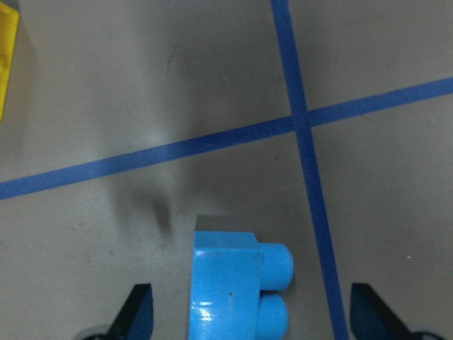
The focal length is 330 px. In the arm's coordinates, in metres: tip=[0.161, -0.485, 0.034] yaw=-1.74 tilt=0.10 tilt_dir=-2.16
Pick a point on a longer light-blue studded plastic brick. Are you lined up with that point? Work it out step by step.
Longer light-blue studded plastic brick: at (226, 290)
Where the gripper would land: (251, 281)
Offset right in the image ~ -0.013 m
Offset up in the image ~ -0.004 m
Image right, in the arm's axes = (cos(yaw), sin(yaw)) = (cos(-1.74), sin(-1.74)) = (-0.168, -0.986)
Image up, in the arm's axes = (-sin(yaw), cos(yaw)) = (0.986, -0.168)
Move = offset right * image right + offset up * image up = -0.013 * (-0.168, -0.986) + (-0.004) * (0.986, -0.168) = (-0.002, 0.013) m
New position = tip + move = (0.161, -0.485) + (-0.002, 0.013) = (0.159, -0.472) m
Length of the move = sqrt((-0.002)**2 + 0.013**2) = 0.013 m
Lined up (within 0.02 m)? 0.013 < 0.02, so yes
